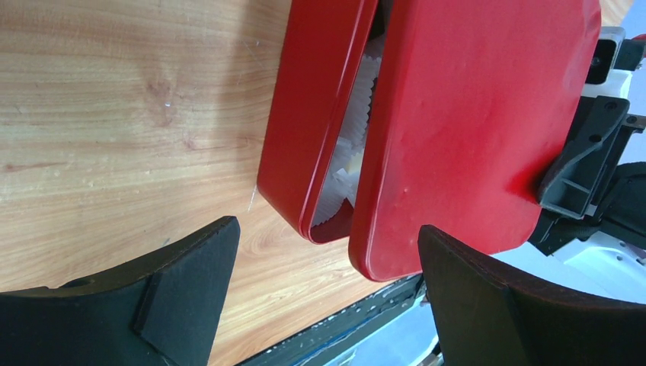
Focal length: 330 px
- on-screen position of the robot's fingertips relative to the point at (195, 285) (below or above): Above.
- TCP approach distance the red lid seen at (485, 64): 8 cm.
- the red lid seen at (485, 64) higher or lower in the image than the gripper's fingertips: Higher.
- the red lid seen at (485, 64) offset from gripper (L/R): 8 cm to the right.
